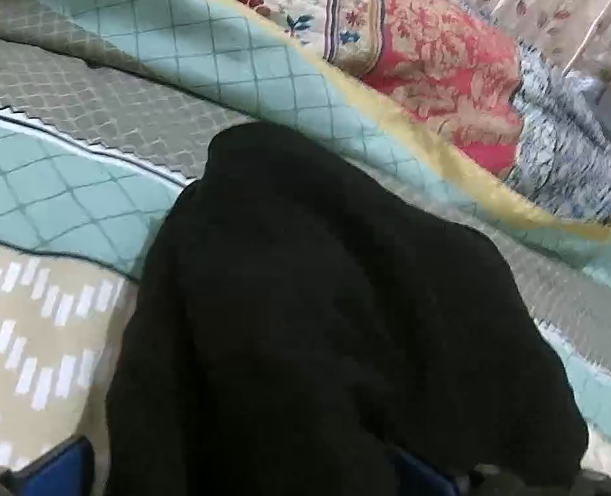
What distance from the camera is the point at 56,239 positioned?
180 millimetres

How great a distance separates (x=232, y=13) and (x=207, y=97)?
0.218 ft

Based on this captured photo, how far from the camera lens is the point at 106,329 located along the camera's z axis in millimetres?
163

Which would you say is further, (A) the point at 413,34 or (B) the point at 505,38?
(B) the point at 505,38

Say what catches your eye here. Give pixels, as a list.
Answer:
- black pants (294, 350)

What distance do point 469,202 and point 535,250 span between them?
112mm

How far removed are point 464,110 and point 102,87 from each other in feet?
1.127

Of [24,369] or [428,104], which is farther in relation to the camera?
[428,104]

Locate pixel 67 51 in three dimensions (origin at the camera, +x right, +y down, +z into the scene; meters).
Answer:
(-0.160, -0.146, 0.295)

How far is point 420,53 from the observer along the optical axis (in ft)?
1.381

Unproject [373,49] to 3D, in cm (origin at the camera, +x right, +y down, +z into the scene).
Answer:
(6.2, -17.2, 39.3)

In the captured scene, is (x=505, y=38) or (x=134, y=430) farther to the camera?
(x=505, y=38)

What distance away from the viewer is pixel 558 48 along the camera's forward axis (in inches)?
43.34

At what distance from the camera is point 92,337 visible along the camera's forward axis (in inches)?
6.17

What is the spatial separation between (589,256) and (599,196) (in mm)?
128

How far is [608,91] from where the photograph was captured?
1094 mm

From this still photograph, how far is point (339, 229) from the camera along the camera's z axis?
0.571ft

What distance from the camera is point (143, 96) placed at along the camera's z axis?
29.5 cm
